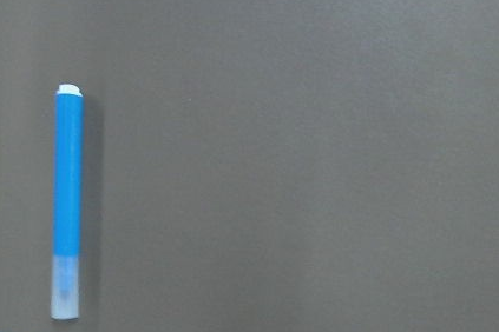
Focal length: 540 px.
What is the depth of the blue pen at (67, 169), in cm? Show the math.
True span ≈ 13.6 cm
Edge pixels: (64, 318), (69, 84)
Apparent span = √((69 - 64)² + (318 - 84)²) = 234 px
Distance from the camera = focal length × true span / apparent span = 540 × 13.6 / 234 = 31.4 cm
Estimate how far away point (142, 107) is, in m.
0.321
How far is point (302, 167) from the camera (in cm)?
30.5
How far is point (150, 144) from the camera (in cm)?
31.9
